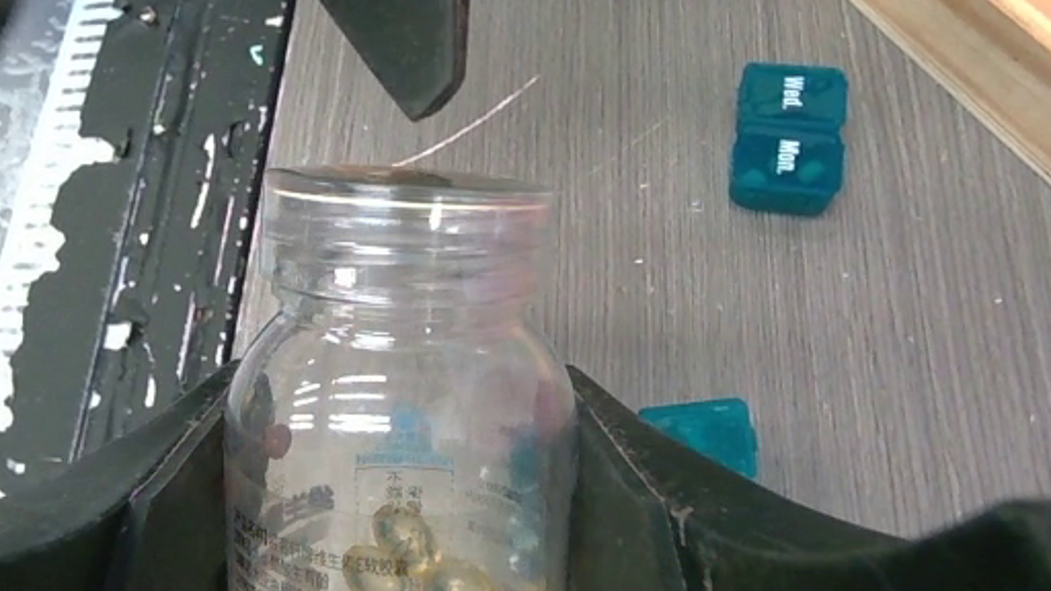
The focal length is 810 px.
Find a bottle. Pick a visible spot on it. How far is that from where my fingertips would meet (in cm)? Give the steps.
Where the fingertips would meet: at (402, 381), depth ≈ 14.9 cm
Bottle: at (399, 427), depth ≈ 9.5 cm
Forward = object depth - fingertip depth = 9.5 - 14.9 = -5.4 cm
Right of the fingertips ≈ 0.0 cm
Down from the fingertips ≈ -0.1 cm
Total distance = sqrt(forward^2 + right^2 + down^2) = sqrt((-5.4)^2 + 0.0^2 + (-0.1)^2) = 5.4 cm
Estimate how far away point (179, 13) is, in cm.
42.8
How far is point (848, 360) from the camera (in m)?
0.30
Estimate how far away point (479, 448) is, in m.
0.10
